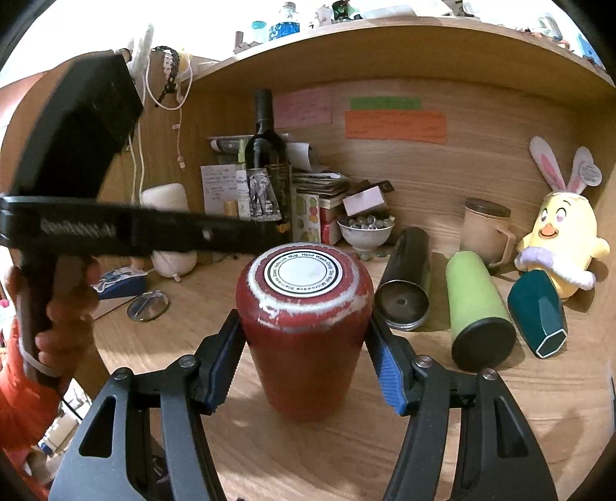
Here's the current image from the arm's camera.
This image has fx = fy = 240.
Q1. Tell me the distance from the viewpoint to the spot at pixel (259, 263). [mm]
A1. Its depth is about 115 millimeters.

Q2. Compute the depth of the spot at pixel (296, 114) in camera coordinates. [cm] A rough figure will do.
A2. 48 centimeters.

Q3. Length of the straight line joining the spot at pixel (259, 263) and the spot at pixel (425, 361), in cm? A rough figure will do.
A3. Roughly 9 centimeters.

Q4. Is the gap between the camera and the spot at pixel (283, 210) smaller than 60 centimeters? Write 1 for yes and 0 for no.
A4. 1

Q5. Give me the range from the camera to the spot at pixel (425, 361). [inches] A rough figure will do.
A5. 3 inches from the camera.

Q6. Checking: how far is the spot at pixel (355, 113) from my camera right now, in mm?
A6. That's 418 millimeters.

